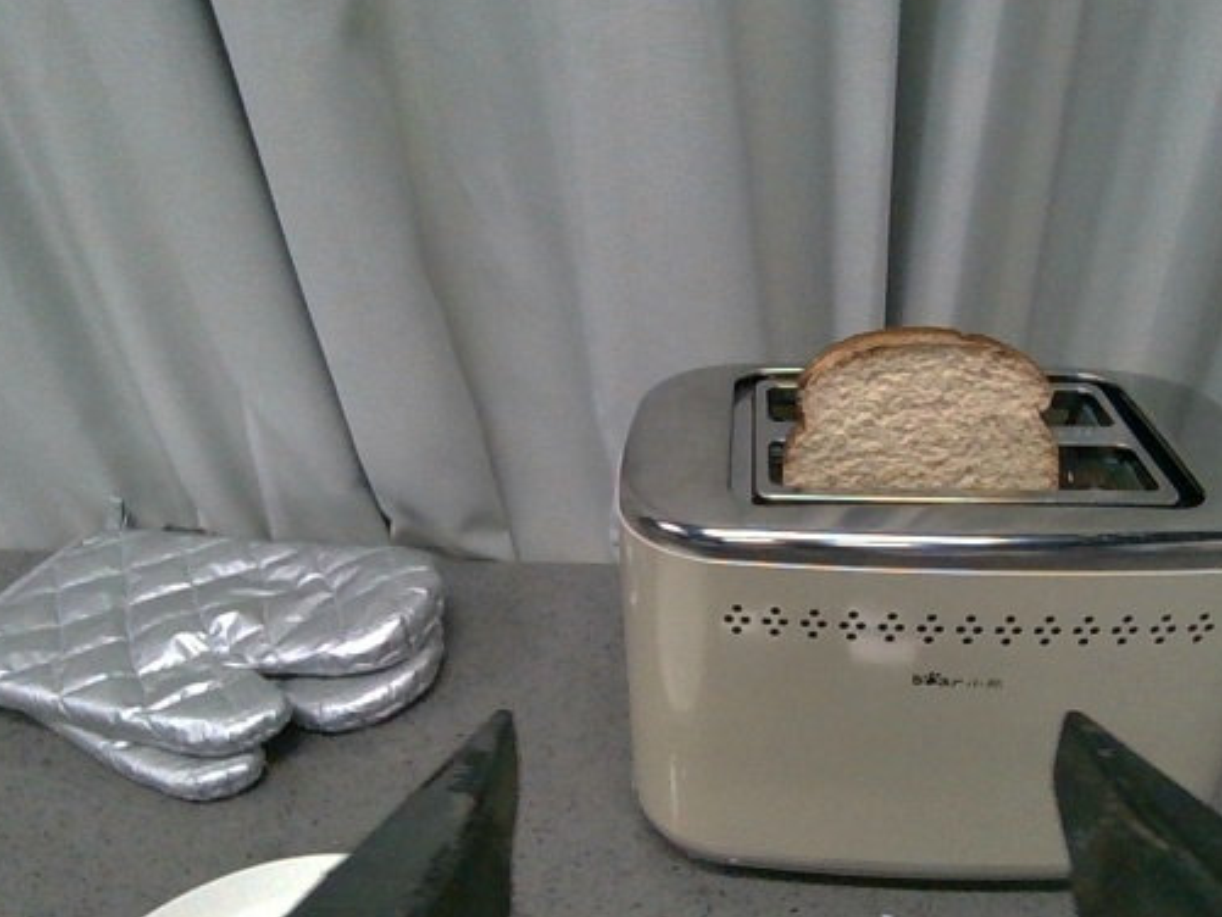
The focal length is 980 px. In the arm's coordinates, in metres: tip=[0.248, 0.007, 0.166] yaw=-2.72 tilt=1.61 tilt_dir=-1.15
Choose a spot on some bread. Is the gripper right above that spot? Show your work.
Bread: pixel (918, 415)
Going straight down, the gripper lands: below the picture
Error right in the picture ≈ 0.073 m
Error up in the picture ≈ 0.253 m
Picture right, in the arm's axes = (cos(yaw), sin(yaw)) = (cos(-2.72), sin(-2.72)) = (-0.912, -0.409)
Picture up, in the arm's axes = (-sin(yaw), cos(yaw)) = (0.409, -0.912)
Move = error right × picture right + error up × picture up = 0.073 × (-0.912, -0.409) + 0.253 × (0.409, -0.912) = (0.037, -0.261) m
New position = tip + move = (0.248, 0.007) + (0.037, -0.261) = (0.285, -0.254) m
Distance to move = √(0.037² + (-0.261)²) = 0.264 m
Lined up (within 0.02 m)? 0.264 ≥ 0.02, so no
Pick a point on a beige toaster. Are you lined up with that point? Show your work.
Beige toaster: pixel (959, 652)
Going straight down, the gripper lands: below the picture
Error right in the picture ≈ 0.082 m
Error up in the picture ≈ 0.201 m
Picture right, in the arm's axes = (cos(yaw), sin(yaw)) = (cos(-2.72), sin(-2.72)) = (-0.912, -0.409)
Picture up, in the arm's axes = (-sin(yaw), cos(yaw)) = (0.409, -0.912)
Move = error right × picture right + error up × picture up = 0.082 × (-0.912, -0.409) + 0.201 × (0.409, -0.912) = (0.007, -0.217) m
New position = tip + move = (0.248, 0.007) + (0.007, -0.217) = (0.255, -0.210) m
Distance to move = √(0.007² + (-0.217)²) = 0.217 m
Lined up (within 0.02 m)? 0.217 ≥ 0.02, so no
